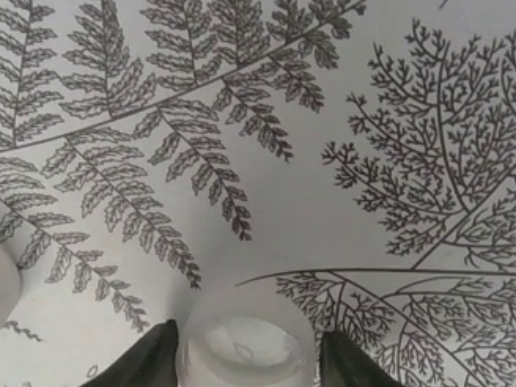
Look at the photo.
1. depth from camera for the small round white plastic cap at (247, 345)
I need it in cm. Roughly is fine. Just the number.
15
